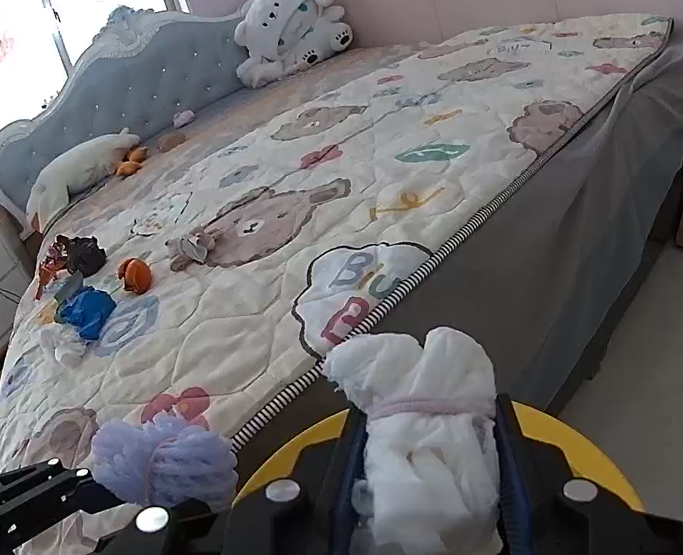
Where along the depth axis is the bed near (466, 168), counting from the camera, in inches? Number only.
19.6
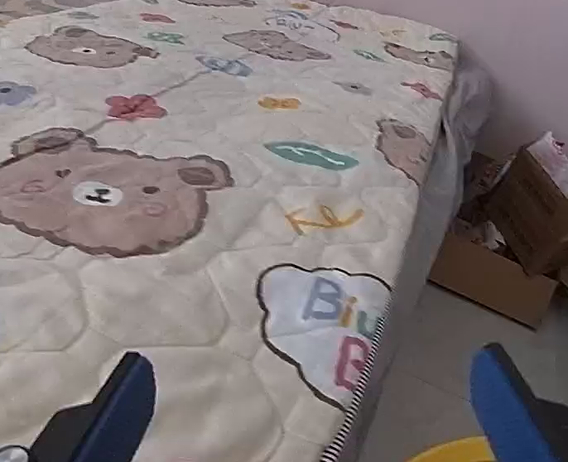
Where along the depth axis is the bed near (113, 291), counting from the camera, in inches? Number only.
13.3
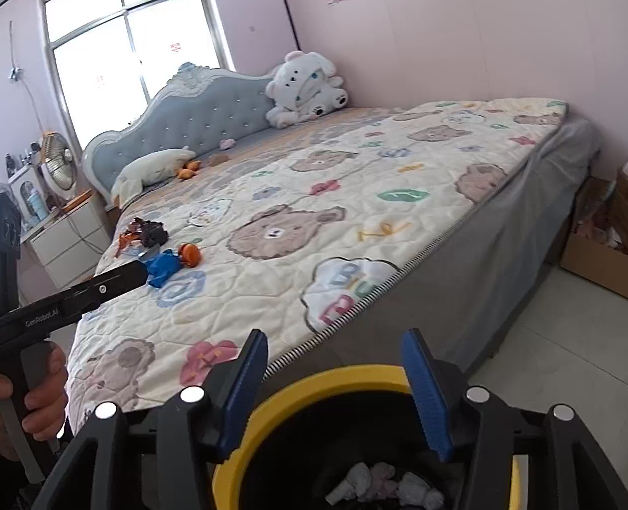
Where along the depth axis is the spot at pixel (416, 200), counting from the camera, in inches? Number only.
21.3
